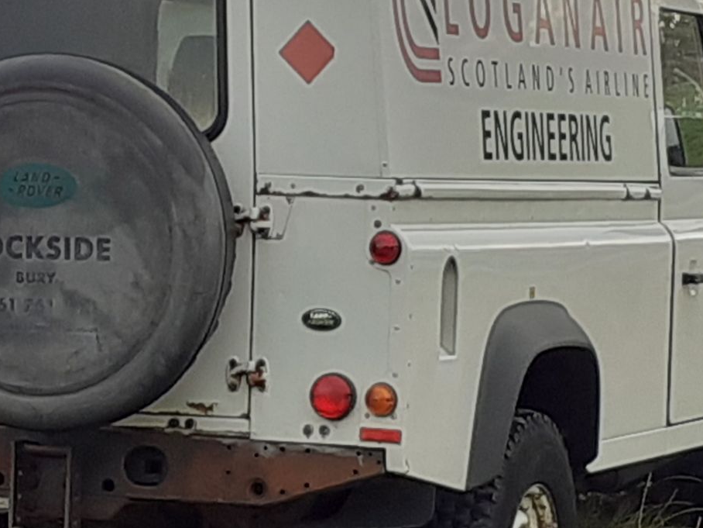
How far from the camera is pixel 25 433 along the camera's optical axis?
19.6 feet

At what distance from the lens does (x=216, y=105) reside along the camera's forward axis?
19.5 feet

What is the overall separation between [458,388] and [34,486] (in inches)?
43.4

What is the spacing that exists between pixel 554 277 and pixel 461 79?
2.17ft

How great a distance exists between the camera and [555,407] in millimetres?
6856

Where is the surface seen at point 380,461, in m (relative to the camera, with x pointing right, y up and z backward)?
(0.07, -0.48, -5.74)

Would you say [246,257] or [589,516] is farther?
[589,516]

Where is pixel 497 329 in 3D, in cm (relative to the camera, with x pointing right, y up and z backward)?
(38, -17, -619)

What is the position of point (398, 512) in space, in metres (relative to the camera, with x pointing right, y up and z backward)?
(0.12, -0.62, -5.99)

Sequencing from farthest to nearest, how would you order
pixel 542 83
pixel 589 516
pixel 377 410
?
pixel 589 516
pixel 542 83
pixel 377 410

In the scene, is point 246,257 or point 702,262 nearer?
point 246,257

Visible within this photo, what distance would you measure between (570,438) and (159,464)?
147cm

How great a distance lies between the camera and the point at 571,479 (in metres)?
6.72

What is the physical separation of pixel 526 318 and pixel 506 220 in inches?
11.3

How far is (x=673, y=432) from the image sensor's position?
7549 millimetres

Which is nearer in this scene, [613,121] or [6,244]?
[6,244]

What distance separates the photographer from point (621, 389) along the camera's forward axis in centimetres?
708

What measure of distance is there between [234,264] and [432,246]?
1.61 feet

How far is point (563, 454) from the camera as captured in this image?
661 cm

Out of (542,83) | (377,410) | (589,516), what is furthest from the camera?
(589,516)

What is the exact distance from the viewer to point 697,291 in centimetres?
770

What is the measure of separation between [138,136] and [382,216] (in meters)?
0.63

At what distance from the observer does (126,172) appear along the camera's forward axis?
18.7 ft
